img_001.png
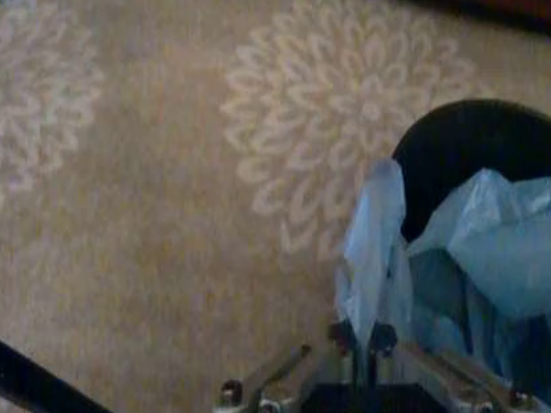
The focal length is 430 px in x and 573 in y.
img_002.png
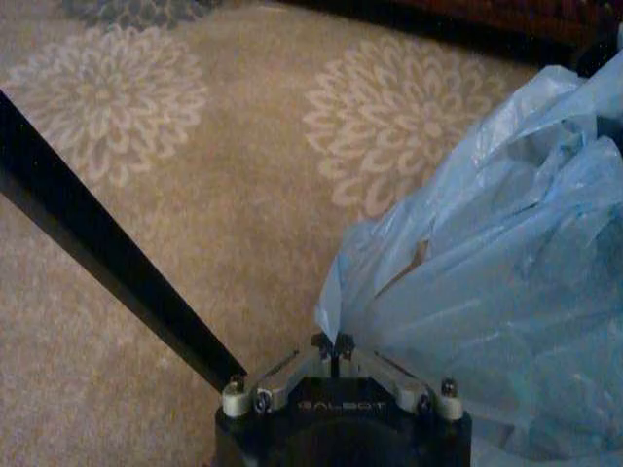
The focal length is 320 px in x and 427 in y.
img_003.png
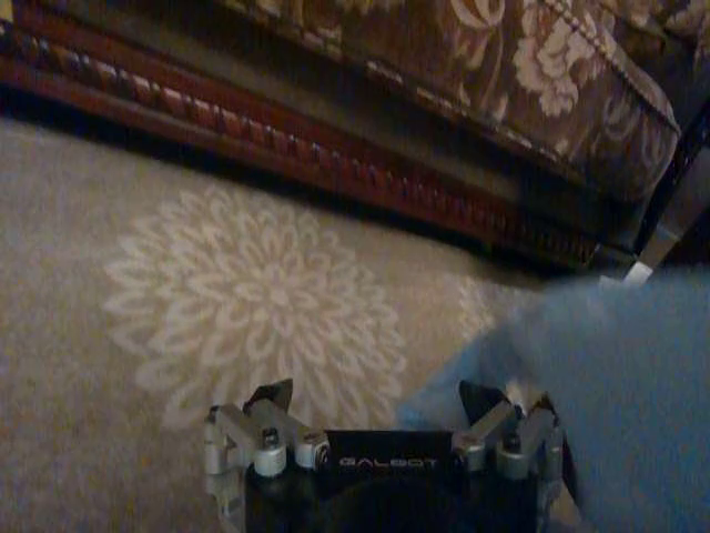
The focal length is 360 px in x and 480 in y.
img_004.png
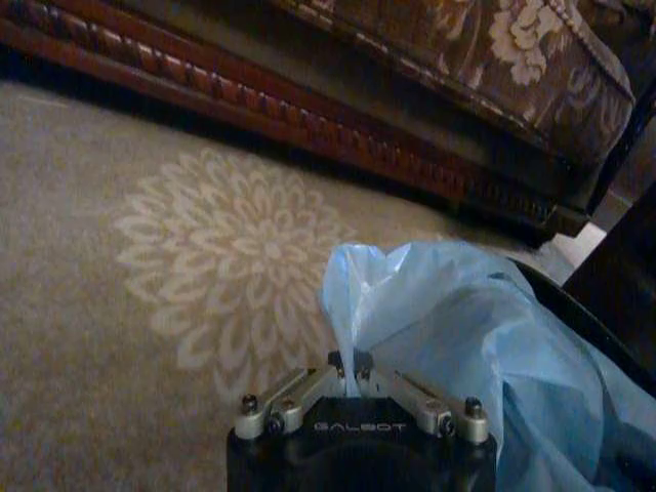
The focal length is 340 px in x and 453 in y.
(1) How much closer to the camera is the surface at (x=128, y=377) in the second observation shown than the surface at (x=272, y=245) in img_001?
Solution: 0.231 metres
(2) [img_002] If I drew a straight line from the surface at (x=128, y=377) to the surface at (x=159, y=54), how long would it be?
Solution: Roughly 0.456 metres
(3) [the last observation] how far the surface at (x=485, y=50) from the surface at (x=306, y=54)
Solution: Roughly 0.317 metres
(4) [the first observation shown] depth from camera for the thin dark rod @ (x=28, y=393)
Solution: Roughly 0.251 metres
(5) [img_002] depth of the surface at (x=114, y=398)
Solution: Roughly 0.312 metres
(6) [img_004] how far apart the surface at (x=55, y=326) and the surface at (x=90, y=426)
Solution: Roughly 0.096 metres
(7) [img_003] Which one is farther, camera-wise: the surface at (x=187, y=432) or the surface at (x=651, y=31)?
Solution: The surface at (x=651, y=31)
